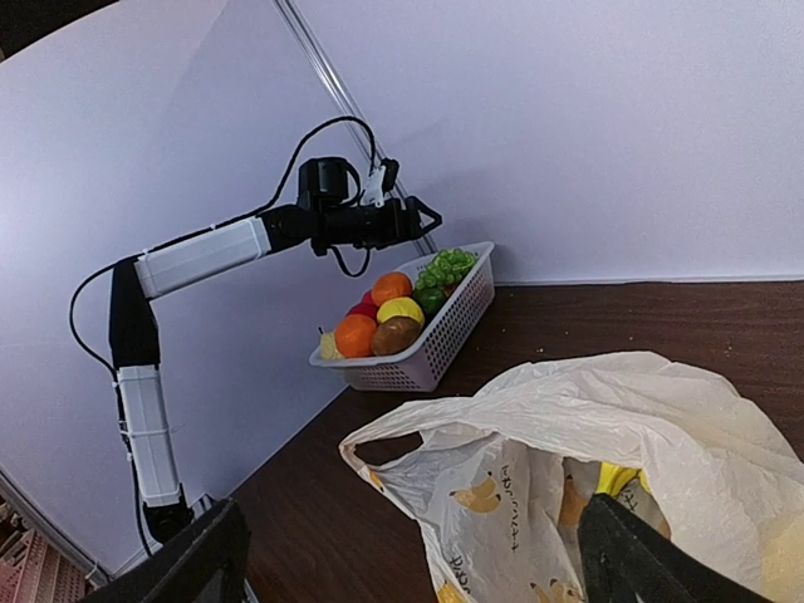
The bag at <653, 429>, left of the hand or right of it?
Pretty sure it's right.
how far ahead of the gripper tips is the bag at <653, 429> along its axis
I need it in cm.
Still 10.3 cm.
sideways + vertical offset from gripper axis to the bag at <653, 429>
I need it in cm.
Shift 14.2 cm right and 6.8 cm down.
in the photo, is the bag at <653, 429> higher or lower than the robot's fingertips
In the photo, the bag at <653, 429> appears higher than the robot's fingertips.
